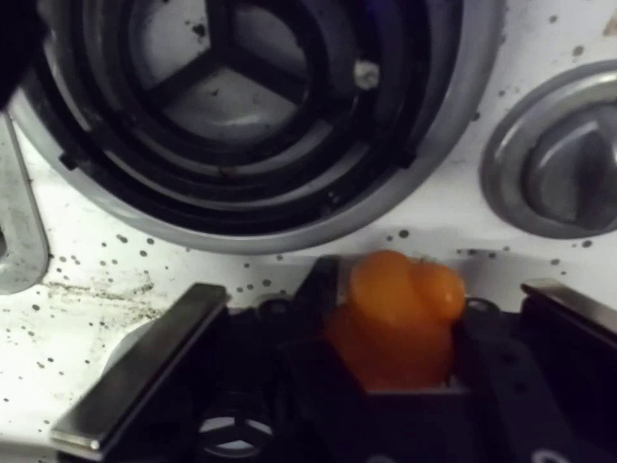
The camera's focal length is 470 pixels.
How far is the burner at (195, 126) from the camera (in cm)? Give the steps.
Actual size ≈ 12.5 cm
Endpoints: (21, 126), (462, 126)
Size in the image = 462 − 21 = 441 px
Distance from the camera = focal length × actual size ÷ size in the image = 470 × 12.5 ÷ 441 = 13.3 cm
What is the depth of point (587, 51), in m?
0.119
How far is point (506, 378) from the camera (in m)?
0.088
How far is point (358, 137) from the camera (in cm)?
12.7
